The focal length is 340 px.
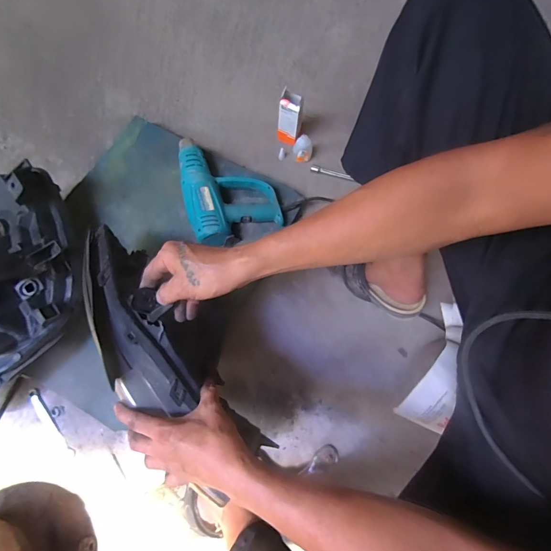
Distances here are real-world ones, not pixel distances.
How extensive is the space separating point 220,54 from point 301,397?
0.87 meters

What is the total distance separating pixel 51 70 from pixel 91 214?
0.45 meters

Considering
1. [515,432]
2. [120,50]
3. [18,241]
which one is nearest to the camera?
[515,432]

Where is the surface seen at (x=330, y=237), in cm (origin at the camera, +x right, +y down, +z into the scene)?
(5.5, -3.9, 34.1)

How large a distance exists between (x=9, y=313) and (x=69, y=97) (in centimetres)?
55.6

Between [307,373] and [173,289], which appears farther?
[307,373]

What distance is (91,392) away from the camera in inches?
24.82

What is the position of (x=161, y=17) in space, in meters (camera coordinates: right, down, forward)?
(-0.299, -0.678, 0.879)

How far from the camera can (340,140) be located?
31.98 inches

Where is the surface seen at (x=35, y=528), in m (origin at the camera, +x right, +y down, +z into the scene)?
(-0.423, 0.447, 0.598)

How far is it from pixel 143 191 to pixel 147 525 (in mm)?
634

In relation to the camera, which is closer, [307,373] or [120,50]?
[307,373]

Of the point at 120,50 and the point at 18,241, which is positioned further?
the point at 120,50

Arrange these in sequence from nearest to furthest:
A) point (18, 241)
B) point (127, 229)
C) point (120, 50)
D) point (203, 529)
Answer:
point (203, 529), point (18, 241), point (127, 229), point (120, 50)

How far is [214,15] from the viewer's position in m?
0.90

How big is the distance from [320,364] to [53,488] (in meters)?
0.56

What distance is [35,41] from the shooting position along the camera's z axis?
34.29 inches

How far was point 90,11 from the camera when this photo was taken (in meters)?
0.88

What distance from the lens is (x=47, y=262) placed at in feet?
1.88

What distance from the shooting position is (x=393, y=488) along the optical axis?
63.3 cm

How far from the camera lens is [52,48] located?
86.6cm

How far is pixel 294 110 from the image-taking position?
0.71 m

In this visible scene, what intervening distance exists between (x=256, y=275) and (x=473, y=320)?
0.905 feet
